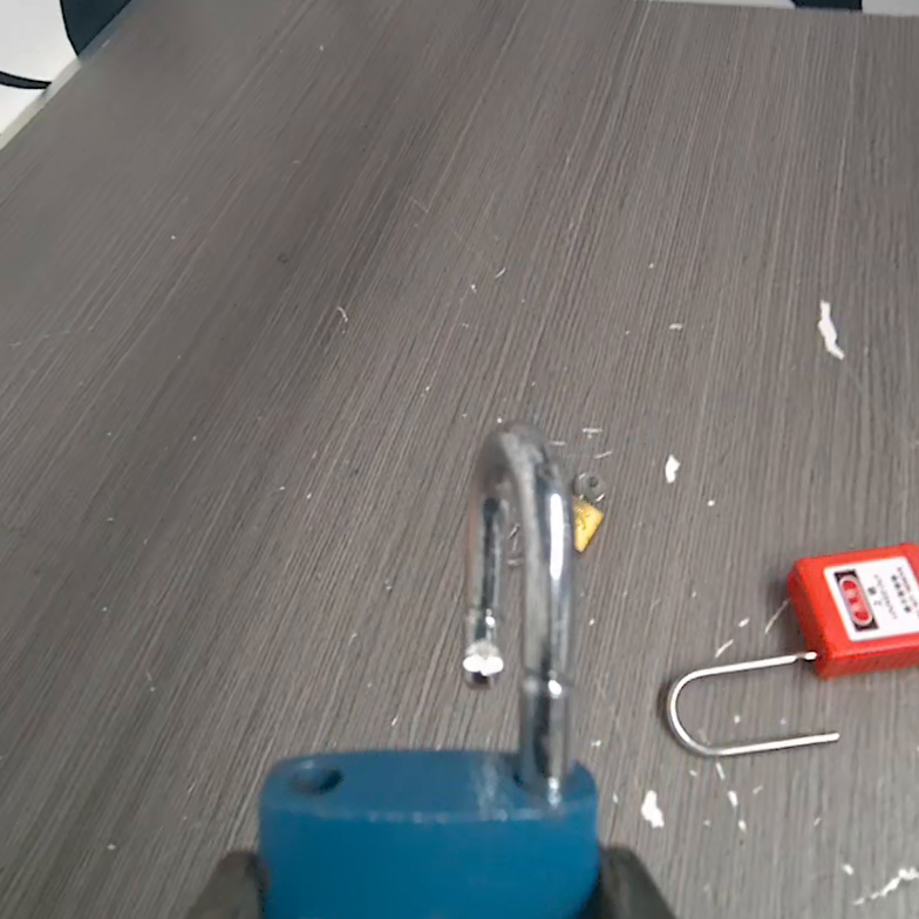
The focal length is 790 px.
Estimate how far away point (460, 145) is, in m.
0.506
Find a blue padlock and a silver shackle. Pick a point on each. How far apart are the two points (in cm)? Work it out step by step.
Blue padlock: at (429, 857), depth ≈ 8.3 cm
Silver shackle: at (538, 496), depth ≈ 8.9 cm
Difference in the image plane ≈ 3.7 cm
Depth difference = 8.9 − 8.3 = 0.6 cm
Distance = √(difference in the image plane² + depth difference²) = √(3.7² + 0.6²) = 3.7 cm
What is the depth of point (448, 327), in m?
0.418
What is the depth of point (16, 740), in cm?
32.0
